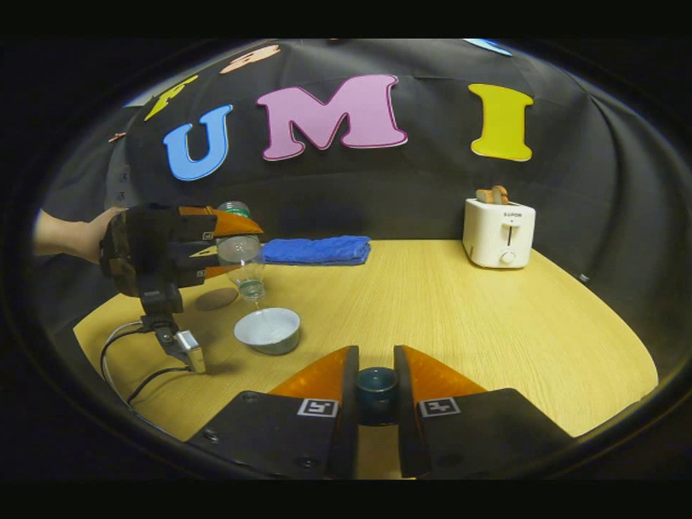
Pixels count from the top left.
what is distance of the white toaster seen at <499, 232> to the camera
No need to be exact. Answer in a sentence. The camera is 15 inches from the white toaster seen at <499, 232>.
Let me know the depth of the folded blue towel seen at <317, 250>. No need to be exact. Tell me briefly. About 23 inches.
The folded blue towel seen at <317, 250> from the brown round coaster seen at <217, 298>, distance? No need to be exact. Tell me briefly. Approximately 11 inches.
What's the length of the vector from the white toaster seen at <499, 232> to the wooden table seen at <460, 317>? No need to be exact. Tell me briefly. Straight line: 9 inches.
